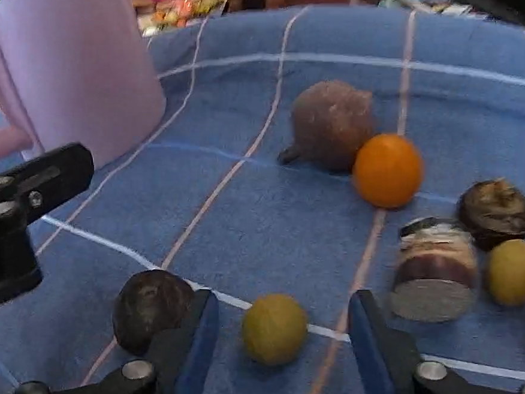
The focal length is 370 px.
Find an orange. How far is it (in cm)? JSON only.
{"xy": [388, 168], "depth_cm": 17.3}
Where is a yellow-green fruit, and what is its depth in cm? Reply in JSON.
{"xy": [274, 322], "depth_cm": 12.7}
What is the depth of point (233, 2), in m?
2.772
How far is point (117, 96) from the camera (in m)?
0.246
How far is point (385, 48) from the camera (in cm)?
22.9
